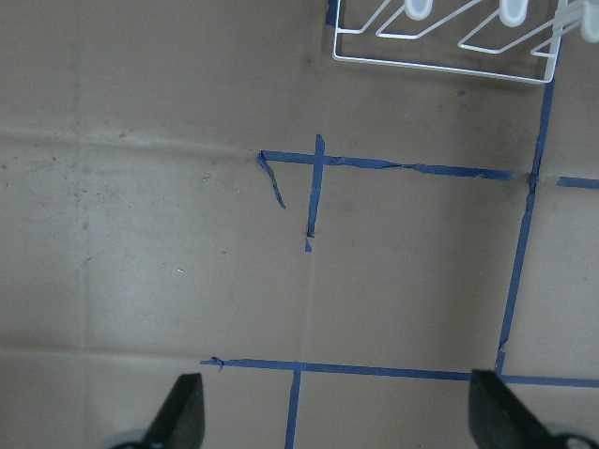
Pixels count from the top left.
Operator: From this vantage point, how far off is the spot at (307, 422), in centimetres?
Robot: 52.2 cm
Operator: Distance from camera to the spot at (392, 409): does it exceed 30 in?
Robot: no
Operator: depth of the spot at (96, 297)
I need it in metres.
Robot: 0.486 m
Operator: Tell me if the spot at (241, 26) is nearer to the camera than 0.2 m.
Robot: no
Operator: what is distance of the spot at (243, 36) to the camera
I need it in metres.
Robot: 0.439 m
